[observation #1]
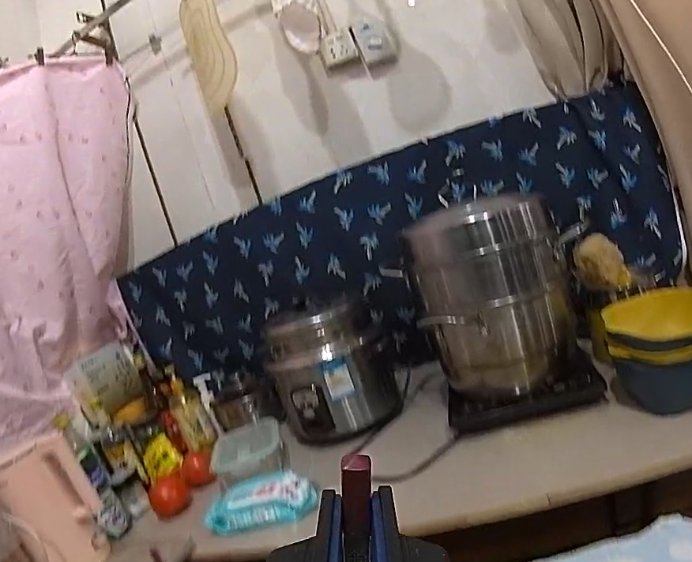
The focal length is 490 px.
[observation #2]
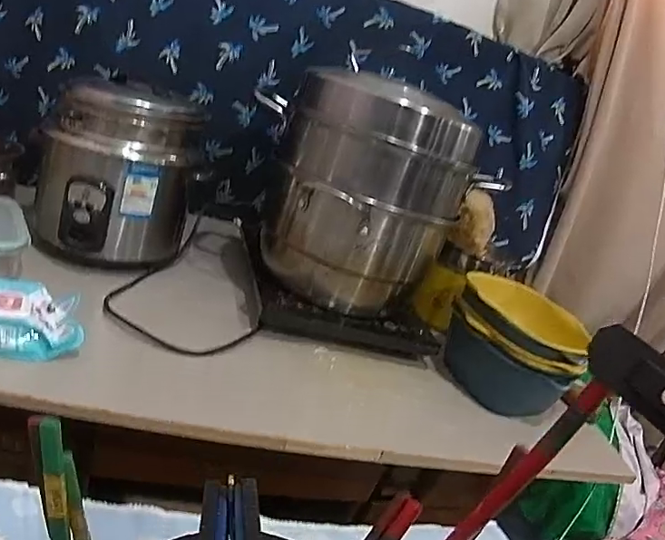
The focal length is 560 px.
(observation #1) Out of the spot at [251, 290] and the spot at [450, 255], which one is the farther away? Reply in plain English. Looking at the spot at [251, 290] and the spot at [450, 255], the one further back is the spot at [251, 290].
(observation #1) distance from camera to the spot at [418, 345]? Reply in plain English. The range from the camera to the spot at [418, 345] is 46.6 inches.
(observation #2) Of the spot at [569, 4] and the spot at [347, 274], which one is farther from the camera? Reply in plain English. Of the spot at [347, 274] and the spot at [569, 4], the one sitting further away is the spot at [569, 4].
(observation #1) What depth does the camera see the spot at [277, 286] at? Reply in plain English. The depth of the spot at [277, 286] is 47.8 inches.
